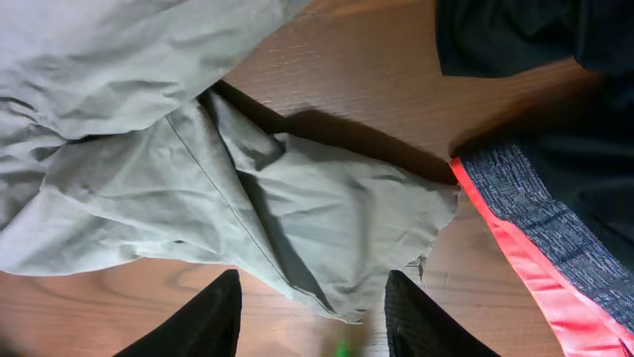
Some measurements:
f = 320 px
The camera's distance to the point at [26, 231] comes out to 28.3 centimetres.
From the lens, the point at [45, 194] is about 25.4 centimetres away.
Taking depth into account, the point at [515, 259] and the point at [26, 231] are 42.1 centimetres apart.
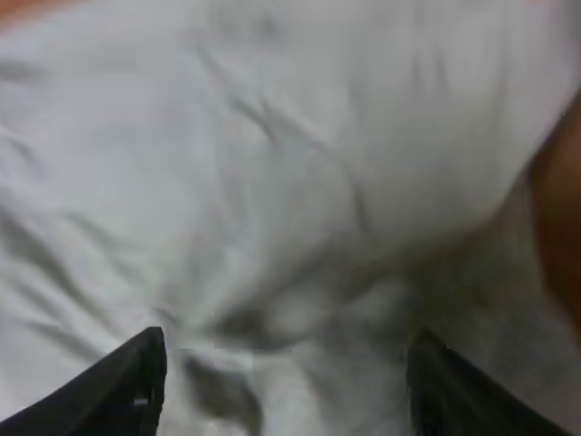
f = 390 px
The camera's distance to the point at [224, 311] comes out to 15.3 centimetres.
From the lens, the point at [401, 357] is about 13.1 centimetres away.
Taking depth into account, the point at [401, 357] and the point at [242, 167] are 9.1 centimetres apart.
